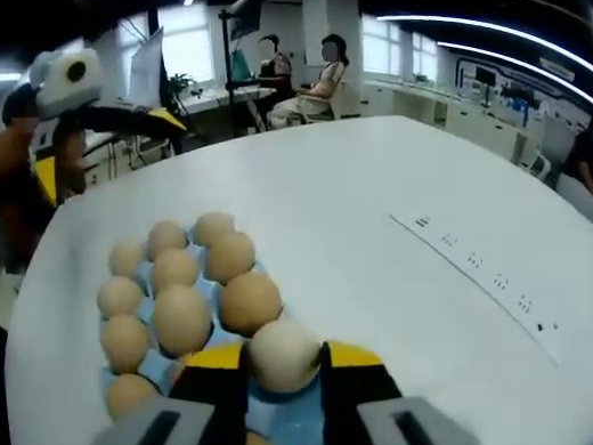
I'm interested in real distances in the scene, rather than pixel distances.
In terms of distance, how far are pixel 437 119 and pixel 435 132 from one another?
3.133m

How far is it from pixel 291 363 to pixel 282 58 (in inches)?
114.72

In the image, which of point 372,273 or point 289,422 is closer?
point 289,422

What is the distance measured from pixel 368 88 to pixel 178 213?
3.243 meters

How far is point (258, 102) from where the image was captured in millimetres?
1935

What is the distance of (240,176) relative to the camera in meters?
0.394

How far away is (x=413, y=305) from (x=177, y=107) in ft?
2.513

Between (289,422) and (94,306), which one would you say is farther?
(94,306)

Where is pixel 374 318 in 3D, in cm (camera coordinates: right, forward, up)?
(6.3, 17.4, -7.7)

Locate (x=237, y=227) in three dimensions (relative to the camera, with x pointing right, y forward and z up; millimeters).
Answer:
(-70, 278, -6)

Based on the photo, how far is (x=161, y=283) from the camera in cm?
14.8

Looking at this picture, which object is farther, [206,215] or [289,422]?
[206,215]

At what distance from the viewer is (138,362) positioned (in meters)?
0.102

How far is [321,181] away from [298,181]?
0.035 meters

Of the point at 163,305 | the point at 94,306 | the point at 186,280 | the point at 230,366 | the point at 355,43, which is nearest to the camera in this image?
the point at 230,366

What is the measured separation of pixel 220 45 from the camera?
3.092 metres

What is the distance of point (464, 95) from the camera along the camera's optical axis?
3.957m

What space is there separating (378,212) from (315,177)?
0.126 m

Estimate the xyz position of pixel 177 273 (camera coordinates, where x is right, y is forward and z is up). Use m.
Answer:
(-0.084, 0.151, -0.035)

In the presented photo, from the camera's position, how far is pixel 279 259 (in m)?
0.233

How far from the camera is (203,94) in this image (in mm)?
2253

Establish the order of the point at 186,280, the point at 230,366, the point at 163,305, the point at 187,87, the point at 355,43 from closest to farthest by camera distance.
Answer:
the point at 230,366 → the point at 163,305 → the point at 186,280 → the point at 187,87 → the point at 355,43

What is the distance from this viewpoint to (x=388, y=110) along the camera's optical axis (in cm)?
259.2
